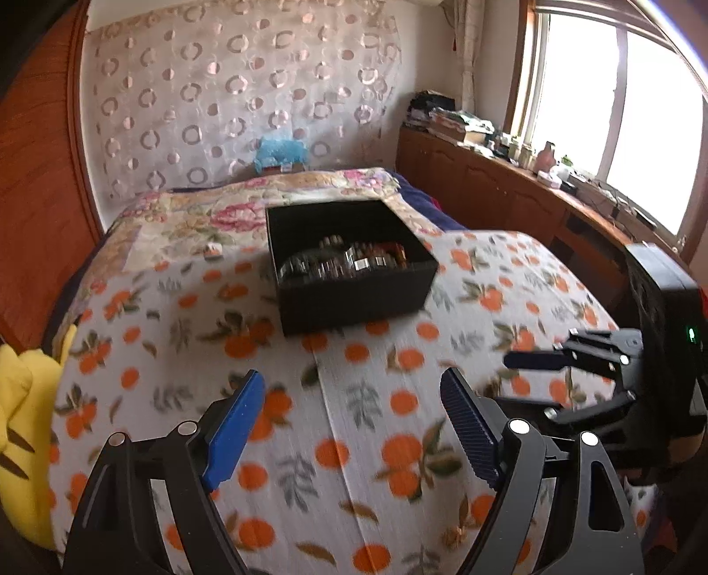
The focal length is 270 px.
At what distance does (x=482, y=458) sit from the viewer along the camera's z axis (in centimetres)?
6.7

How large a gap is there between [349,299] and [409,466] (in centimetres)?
12.5

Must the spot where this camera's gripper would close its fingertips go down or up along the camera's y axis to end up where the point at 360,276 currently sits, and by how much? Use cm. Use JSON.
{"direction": "up", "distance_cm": 5.2}

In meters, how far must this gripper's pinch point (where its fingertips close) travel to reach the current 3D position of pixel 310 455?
0.07

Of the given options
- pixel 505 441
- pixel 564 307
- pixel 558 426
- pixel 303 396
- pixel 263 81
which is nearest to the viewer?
pixel 505 441

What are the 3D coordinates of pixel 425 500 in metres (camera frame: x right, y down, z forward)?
(0.045, 0.123, 0.130)

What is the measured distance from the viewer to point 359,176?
132.6 cm

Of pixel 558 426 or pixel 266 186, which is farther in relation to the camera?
pixel 266 186

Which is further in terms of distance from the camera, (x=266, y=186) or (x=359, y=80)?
(x=359, y=80)

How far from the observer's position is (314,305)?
19.4cm

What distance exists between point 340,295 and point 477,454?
14.3 cm

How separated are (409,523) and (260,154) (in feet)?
6.78

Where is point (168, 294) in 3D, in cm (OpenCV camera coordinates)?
(-18.8, -0.7, 23.1)

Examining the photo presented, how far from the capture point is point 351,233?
29.6 centimetres

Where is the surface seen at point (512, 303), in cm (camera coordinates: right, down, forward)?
(18.1, 0.3, 27.1)

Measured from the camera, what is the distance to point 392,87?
1.61 meters

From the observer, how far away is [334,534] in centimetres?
11.2

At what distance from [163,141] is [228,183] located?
626 mm

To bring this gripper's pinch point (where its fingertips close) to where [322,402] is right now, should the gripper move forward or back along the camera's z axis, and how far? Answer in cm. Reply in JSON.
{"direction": "forward", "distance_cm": 4.6}

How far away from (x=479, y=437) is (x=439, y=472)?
0.328 feet

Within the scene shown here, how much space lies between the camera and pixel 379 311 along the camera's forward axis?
22.4 cm

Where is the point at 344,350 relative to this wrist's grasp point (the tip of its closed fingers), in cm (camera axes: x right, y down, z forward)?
(-0.7, 0.4, 7.9)

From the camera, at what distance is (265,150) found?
1.66m

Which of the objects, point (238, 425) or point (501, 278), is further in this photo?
point (501, 278)

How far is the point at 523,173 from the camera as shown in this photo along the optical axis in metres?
1.13

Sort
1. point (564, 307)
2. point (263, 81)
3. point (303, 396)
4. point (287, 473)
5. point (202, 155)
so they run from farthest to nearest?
point (202, 155)
point (263, 81)
point (564, 307)
point (303, 396)
point (287, 473)

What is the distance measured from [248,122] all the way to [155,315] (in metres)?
1.87
